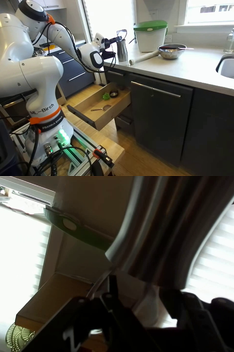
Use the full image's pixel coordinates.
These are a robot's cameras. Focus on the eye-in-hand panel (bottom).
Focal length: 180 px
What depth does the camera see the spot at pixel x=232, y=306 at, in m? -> The distance between the lens and the spot at pixel x=232, y=306 is 0.116 meters.
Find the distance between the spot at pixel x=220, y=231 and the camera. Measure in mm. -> In this image, the depth of the spot at pixel x=220, y=231 is roughly 771 millimeters.
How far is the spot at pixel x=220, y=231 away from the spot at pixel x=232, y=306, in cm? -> The vector from the spot at pixel x=220, y=231 to the spot at pixel x=232, y=306 has a length of 76.3 centimeters.
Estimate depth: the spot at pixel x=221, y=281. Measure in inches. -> The depth of the spot at pixel x=221, y=281 is 33.1 inches.
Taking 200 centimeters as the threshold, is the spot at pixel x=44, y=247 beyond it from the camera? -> No
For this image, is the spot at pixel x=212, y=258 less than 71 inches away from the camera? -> Yes
